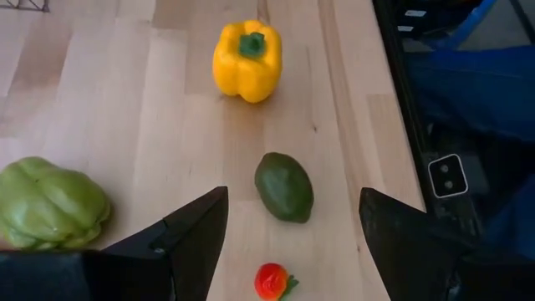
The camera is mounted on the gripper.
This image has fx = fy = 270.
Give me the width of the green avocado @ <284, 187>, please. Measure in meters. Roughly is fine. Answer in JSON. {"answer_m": 0.05}
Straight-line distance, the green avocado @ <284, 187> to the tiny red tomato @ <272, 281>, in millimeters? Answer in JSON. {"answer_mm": 84}
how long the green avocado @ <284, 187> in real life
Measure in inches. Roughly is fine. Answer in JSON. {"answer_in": 3}
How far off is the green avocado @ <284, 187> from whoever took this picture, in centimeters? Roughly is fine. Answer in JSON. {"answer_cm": 25}
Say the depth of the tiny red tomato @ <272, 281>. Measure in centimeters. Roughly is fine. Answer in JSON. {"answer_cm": 24}
